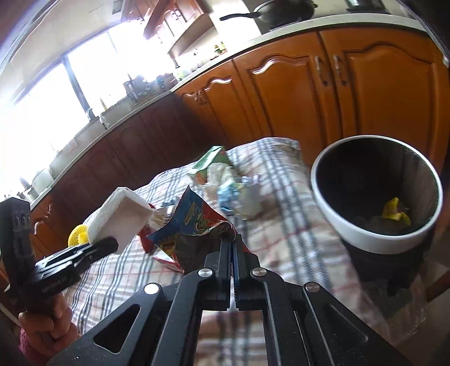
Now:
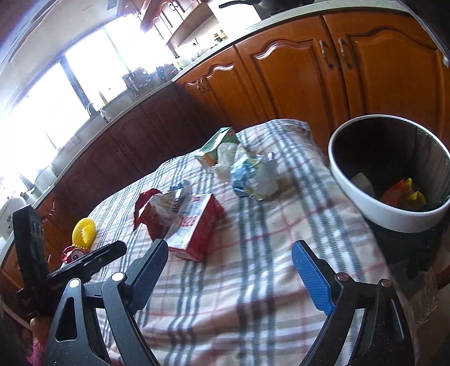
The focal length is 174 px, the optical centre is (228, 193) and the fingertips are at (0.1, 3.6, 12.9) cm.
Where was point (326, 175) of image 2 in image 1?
[308, 198]
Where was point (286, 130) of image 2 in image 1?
[276, 150]
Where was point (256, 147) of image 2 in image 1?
[246, 166]
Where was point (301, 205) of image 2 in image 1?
[281, 227]
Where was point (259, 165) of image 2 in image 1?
[242, 189]
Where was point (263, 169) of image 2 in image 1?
[246, 193]
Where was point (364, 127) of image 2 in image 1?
[352, 148]
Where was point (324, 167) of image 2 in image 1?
[307, 190]
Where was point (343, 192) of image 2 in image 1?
[322, 214]
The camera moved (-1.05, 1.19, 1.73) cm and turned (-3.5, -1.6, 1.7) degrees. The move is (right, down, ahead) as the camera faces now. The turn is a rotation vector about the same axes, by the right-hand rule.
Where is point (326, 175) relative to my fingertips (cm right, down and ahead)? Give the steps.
Same point in image 1: (308, 198)
Lens distortion: too large to triangulate
Depth ≈ 17.5 cm
Right of the camera ≈ 11.1 cm
Down from the camera ≈ -2.0 cm
Offset = (right, down, depth) - fingertips = (11.1, -2.0, 17.5) - (0.1, 3.6, 12.9) = (11.0, -5.6, 4.6) cm
Between the fingers? no
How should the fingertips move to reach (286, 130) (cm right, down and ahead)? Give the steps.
Same point in image 1: (276, 150)
Lens distortion: small
Without the rotation = (276, 150) rotated by (3.5, 1.6, -1.7) degrees = (281, 137)
Shift in y = 137 - 130 = 7 px, too small to triangulate
Depth ≈ 29.4 cm
Right of the camera ≈ 10.7 cm
Down from the camera ≈ -11.6 cm
Offset = (right, down, depth) - fingertips = (10.7, -11.6, 29.4) - (0.1, 3.6, 12.9) = (10.6, -15.2, 16.5) cm
Between the fingers? no
